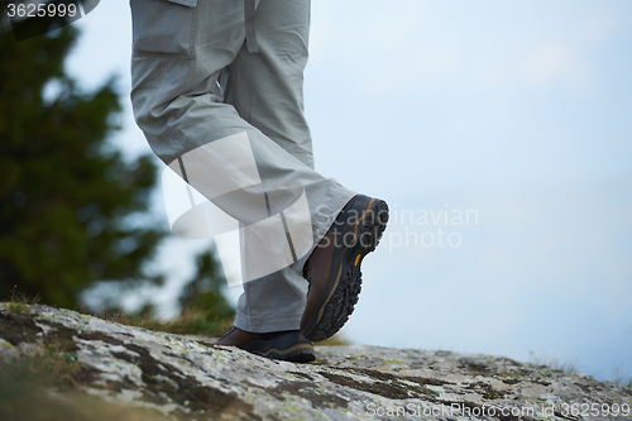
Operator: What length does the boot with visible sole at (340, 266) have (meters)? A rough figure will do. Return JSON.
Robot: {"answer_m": 0.3}
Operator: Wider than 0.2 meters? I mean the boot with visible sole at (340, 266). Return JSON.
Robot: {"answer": false}
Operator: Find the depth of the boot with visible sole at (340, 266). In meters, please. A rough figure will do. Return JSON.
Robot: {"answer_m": 1.5}
